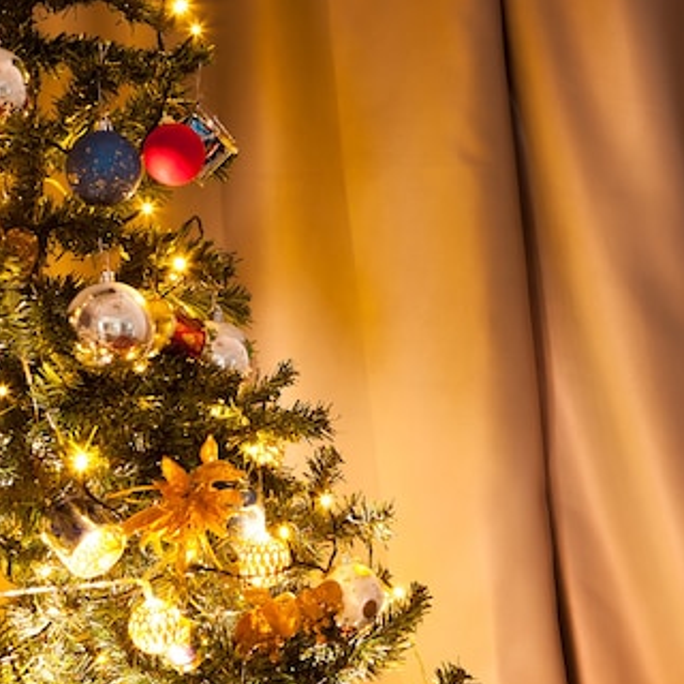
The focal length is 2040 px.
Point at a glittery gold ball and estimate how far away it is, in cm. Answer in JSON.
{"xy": [161, 631], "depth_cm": 155.2}
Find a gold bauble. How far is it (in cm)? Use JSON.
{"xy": [84, 537], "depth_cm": 153.0}
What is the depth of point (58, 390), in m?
1.565
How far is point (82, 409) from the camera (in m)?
1.568
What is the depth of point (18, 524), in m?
1.566
